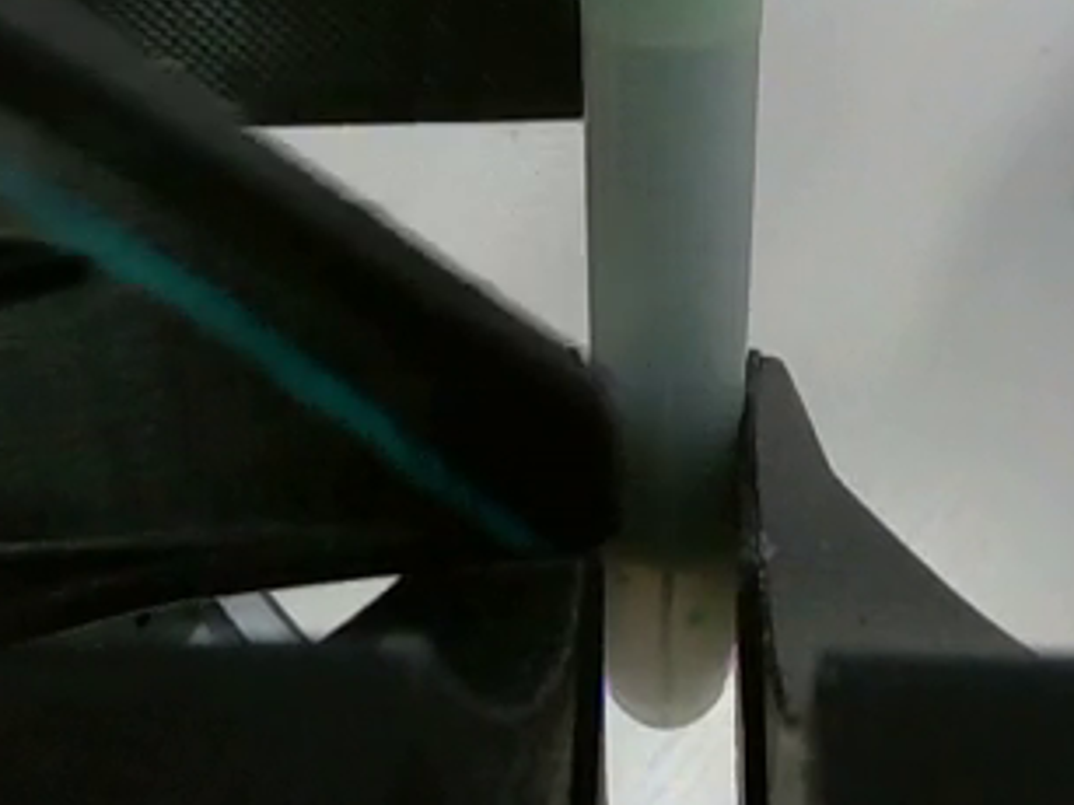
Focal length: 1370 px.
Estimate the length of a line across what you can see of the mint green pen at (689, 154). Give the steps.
Actual span ≈ 1.3 cm
Edge pixels: (589, 154), (753, 154)
Span in pixels = 753 - 589 = 164 px
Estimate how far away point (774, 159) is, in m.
0.353
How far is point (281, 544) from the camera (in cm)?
8.0
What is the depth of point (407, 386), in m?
0.076
